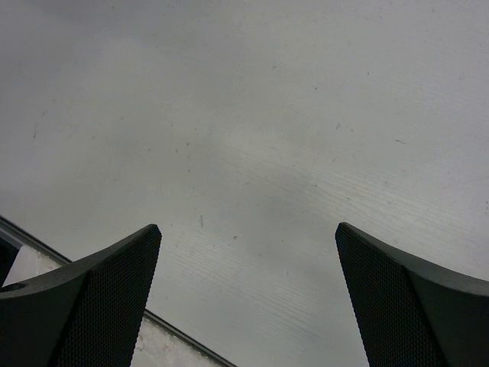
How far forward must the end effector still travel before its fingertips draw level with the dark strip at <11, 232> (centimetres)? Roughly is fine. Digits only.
12

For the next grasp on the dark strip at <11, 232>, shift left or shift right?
left

